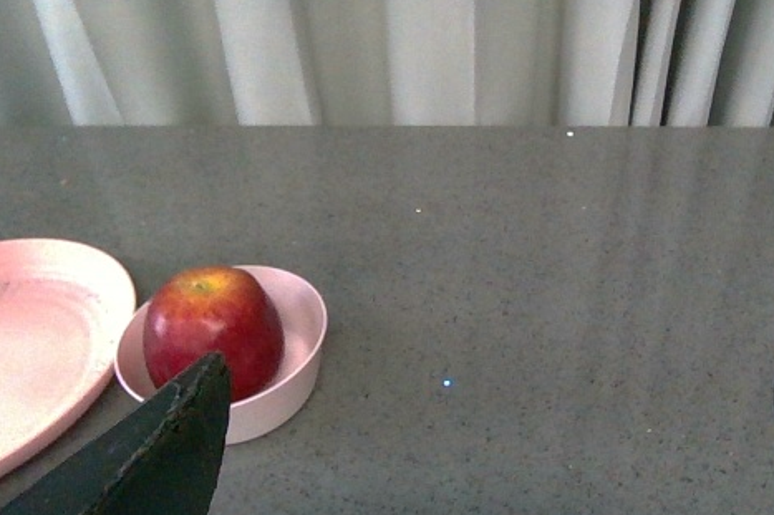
From the fingertips, how far forward (along the gripper axis) is the apple? Answer in a sentence.
Answer: It's 20.7 centimeters.
Robot, how far are your fingertips from the bowl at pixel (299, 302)? Tell me briefly.
Answer: About 33.6 centimeters from the bowl.
L/R offset to the apple from the tips? Tell me briefly.
Answer: Roughly 13.5 centimeters to the left for the apple.
